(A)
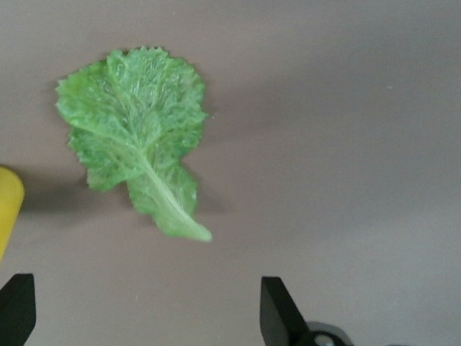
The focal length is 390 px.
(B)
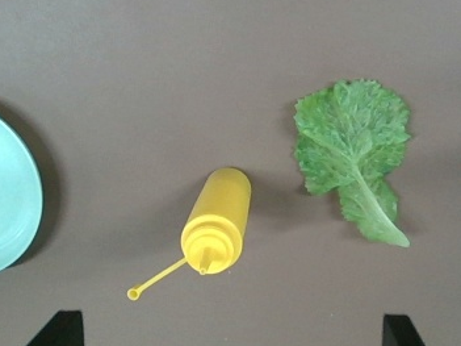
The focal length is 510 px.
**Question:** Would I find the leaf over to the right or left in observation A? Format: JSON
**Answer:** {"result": "left"}

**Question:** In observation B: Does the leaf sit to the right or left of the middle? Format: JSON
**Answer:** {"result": "right"}

